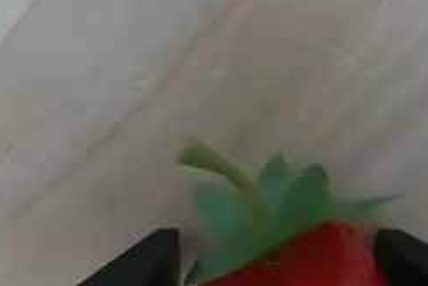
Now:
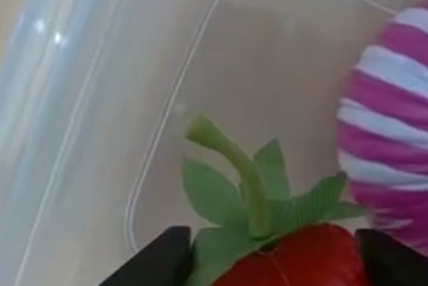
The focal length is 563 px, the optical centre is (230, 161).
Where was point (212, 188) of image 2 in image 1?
moved
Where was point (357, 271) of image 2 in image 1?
on the gripper
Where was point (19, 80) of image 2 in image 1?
out of view
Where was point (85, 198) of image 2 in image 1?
out of view
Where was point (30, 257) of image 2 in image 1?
out of view
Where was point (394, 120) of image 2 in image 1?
out of view
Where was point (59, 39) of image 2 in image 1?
out of view
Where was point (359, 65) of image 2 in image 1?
out of view
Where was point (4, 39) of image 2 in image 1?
out of view
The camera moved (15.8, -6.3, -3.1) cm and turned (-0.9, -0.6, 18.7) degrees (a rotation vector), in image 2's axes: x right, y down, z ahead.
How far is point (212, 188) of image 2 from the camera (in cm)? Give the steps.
Same point in image 1: it moved, so can't triangulate
Estimated depth: about 10.5 cm
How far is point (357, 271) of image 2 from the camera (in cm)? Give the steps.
Same point in image 1: it moves with the camera, so can't triangulate
Estimated depth: about 8.9 cm
